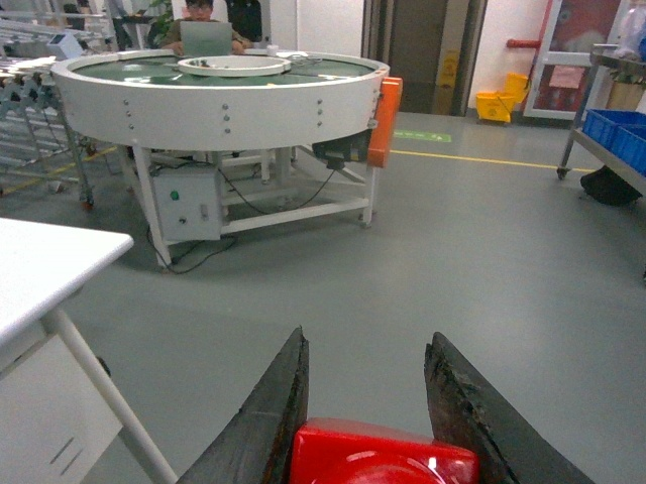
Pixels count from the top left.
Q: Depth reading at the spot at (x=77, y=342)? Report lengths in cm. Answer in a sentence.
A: From the lens, the spot at (x=77, y=342) is about 74.9 centimetres away.
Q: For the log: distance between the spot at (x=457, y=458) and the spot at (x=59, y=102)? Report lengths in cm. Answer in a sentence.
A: Between the spot at (x=457, y=458) and the spot at (x=59, y=102), the distance is 272.8 centimetres.
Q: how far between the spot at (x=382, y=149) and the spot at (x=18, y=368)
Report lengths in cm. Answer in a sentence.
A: Measured point to point, the spot at (x=382, y=149) and the spot at (x=18, y=368) are 167.1 centimetres apart.
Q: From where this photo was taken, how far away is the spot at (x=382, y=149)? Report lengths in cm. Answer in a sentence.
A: The distance between the lens and the spot at (x=382, y=149) is 197.2 centimetres.
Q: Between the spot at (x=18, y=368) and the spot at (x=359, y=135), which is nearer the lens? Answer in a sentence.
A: Of the spot at (x=359, y=135) and the spot at (x=18, y=368), the camera is closer to the spot at (x=18, y=368).
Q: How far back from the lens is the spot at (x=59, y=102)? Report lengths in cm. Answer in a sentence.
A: The z-distance from the camera to the spot at (x=59, y=102) is 219.4 centimetres.
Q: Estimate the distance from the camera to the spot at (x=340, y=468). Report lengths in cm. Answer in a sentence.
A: The distance between the lens and the spot at (x=340, y=468) is 6.9 centimetres.
